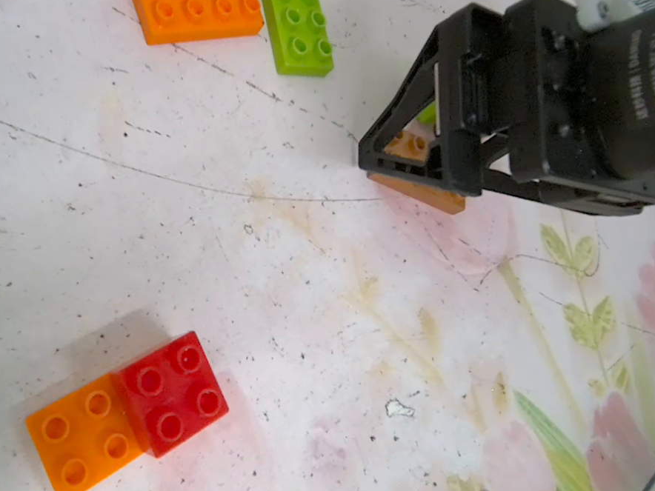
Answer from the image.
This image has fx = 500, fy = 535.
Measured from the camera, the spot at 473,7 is 21 cm away.
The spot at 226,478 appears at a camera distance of 20 cm.
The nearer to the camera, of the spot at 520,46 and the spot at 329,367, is the spot at 520,46.
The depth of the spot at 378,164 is 27 cm.
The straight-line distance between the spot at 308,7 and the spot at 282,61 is 4 cm.
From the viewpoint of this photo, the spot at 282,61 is 26 cm away.
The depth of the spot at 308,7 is 28 cm.
